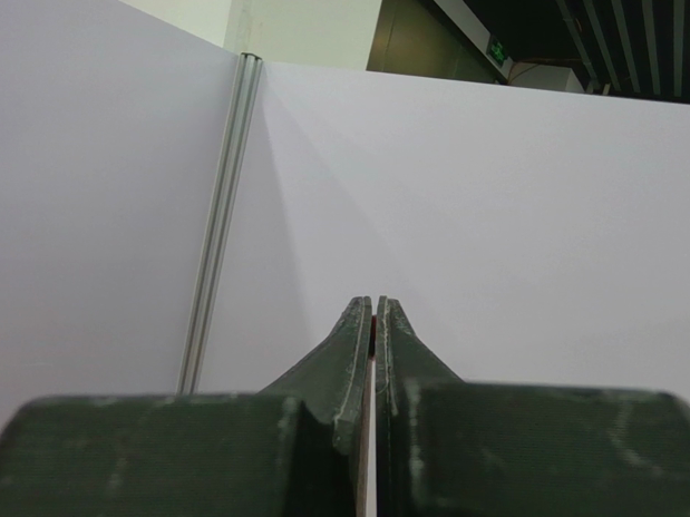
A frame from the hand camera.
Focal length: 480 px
the spot at (462, 315) distance from viewpoint - 70.5 cm.
more distant of the spot at (648, 91) / the spot at (489, 207) - The spot at (648, 91).
the spot at (637, 38) depth (from camera) - 273.3 cm.
camera-to-spot at (98, 362) distance - 89.0 cm.
measured depth of the spot at (275, 218) - 91.9 cm.
